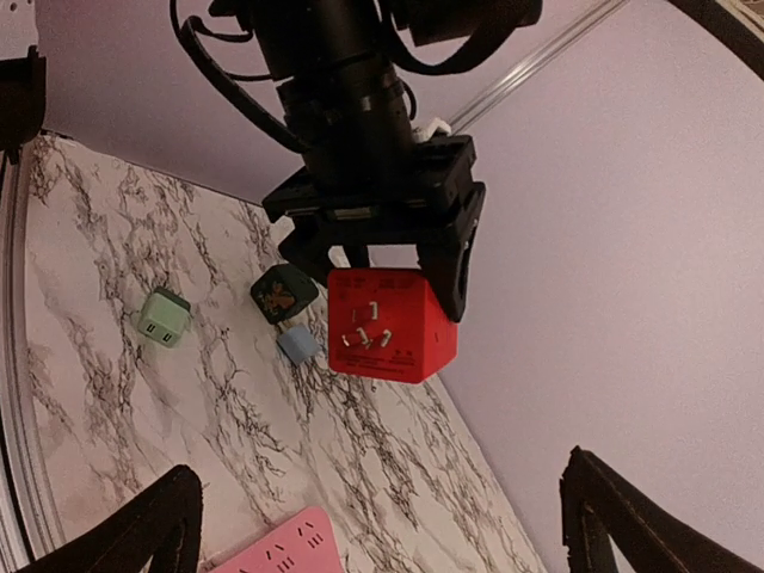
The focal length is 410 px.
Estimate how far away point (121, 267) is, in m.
0.36
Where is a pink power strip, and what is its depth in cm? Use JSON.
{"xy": [301, 546], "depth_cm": 28.8}
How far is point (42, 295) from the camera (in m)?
0.27
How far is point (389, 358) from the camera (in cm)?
21.1
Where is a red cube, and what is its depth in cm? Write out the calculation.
Pixel: (390, 331)
Edges: (392, 269), (392, 380)
Span in pixels = 380 - 269 = 111 px
Actual span ≈ 5.8 cm
Depth = focal length · actual span / span in pixels = 410 · 5.8 / 111 = 21.4 cm
